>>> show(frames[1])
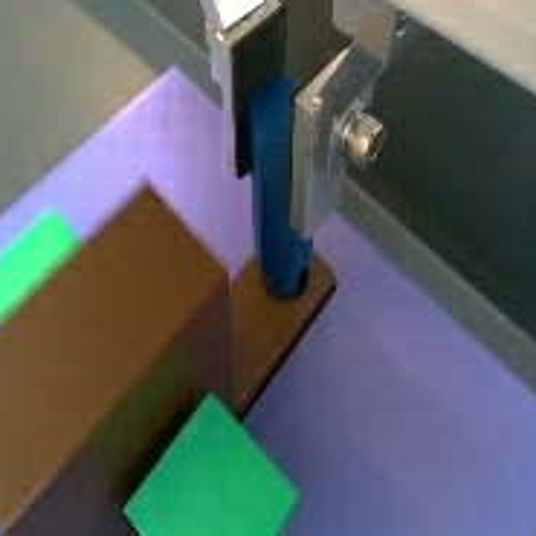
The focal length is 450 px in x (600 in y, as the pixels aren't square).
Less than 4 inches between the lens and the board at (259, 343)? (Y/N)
N
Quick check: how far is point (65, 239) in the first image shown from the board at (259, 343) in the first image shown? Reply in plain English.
3.0 inches
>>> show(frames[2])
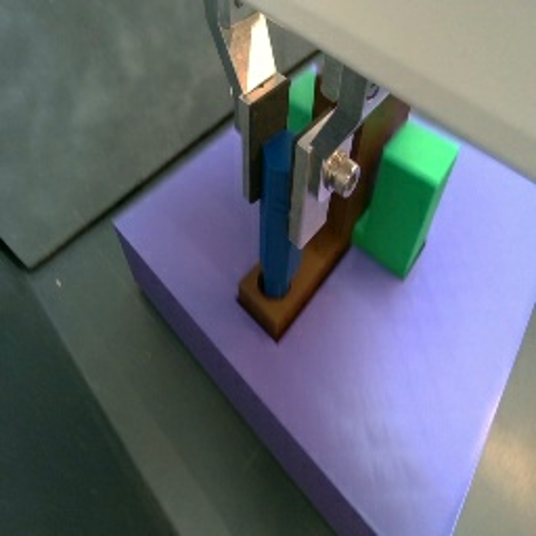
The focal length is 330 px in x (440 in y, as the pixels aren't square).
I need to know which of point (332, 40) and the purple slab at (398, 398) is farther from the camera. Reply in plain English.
the purple slab at (398, 398)
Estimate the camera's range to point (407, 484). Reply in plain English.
Point (407, 484) sits about 5.6 inches away.
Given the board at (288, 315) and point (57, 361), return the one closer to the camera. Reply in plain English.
The board at (288, 315) is closer.
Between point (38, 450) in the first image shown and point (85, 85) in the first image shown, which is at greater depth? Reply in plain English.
Point (85, 85) in the first image shown is more distant.
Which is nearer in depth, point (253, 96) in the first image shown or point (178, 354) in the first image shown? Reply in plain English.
Should be point (178, 354) in the first image shown.
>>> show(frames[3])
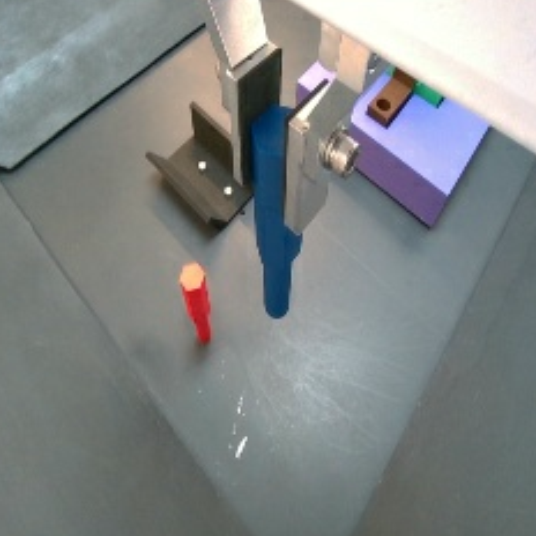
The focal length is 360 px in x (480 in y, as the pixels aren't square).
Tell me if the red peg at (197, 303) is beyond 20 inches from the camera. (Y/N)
N
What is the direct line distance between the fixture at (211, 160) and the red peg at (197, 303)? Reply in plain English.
Straight line: 8.6 inches.
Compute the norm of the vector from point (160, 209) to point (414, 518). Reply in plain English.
It's about 15.1 inches.
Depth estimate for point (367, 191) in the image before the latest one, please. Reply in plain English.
The camera is 7.7 inches from point (367, 191) in the image before the latest one.
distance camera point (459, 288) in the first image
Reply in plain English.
Depth: 10.3 inches.
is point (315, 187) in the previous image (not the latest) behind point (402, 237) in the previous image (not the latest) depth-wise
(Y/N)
N
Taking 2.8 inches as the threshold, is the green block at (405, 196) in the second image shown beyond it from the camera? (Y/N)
Y
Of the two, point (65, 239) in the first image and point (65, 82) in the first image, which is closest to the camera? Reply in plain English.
Point (65, 239) in the first image is nearer the lens.
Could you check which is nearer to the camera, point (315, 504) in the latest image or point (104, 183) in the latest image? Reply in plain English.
Point (315, 504) in the latest image, it seems.
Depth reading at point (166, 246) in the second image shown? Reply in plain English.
It's roughly 8.5 inches from the lens.
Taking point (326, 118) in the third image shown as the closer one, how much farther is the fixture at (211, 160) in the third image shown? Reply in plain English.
Around 15.5 inches, I think.
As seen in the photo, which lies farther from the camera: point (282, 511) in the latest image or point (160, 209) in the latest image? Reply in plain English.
Point (160, 209) in the latest image is more distant.
